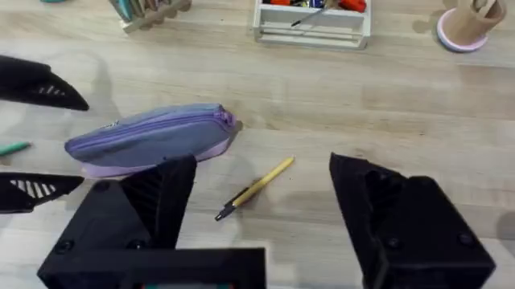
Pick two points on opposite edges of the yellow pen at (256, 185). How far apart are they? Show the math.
Physical size ≈ 14.7 cm
Opposite edges: (214, 219), (293, 157)
Size in the image = √((293 − 214)² + (219 − 157)²) = 100 px
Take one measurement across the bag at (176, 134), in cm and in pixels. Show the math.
Physical size ≈ 21.7 cm
Opposite edges: (69, 154), (235, 124)
Size in the image = √((235 − 69)² + (154 − 124)²) = 169 px
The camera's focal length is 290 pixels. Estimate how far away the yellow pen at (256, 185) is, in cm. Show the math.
Depth = focal length × physical size / size in the image = 290 × 14.7 / 100 = 42.6 cm
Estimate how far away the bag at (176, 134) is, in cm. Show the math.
Depth = focal length × physical size / size in the image = 290 × 21.7 / 169 = 37.2 cm
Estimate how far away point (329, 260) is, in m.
0.417
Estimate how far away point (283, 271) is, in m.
0.414
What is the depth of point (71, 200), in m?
0.444
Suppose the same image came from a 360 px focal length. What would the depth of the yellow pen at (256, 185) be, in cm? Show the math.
Depth = focal length × physical size / size in the image = 360 × 14.7 / 100 = 52.9 cm
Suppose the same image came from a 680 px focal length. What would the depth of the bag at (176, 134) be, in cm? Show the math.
Depth = focal length × physical size / size in the image = 680 × 21.7 / 169 = 87.3 cm
